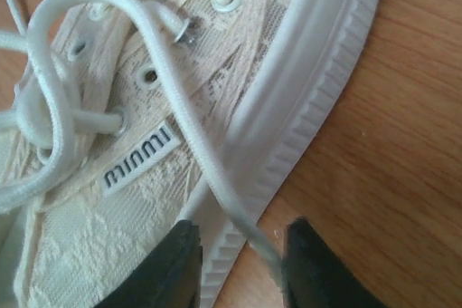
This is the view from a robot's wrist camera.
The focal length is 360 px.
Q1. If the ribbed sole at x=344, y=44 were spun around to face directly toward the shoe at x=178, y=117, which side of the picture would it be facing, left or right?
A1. Left.

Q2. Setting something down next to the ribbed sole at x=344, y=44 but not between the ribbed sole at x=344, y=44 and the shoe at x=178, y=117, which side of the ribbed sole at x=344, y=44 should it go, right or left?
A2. Right.

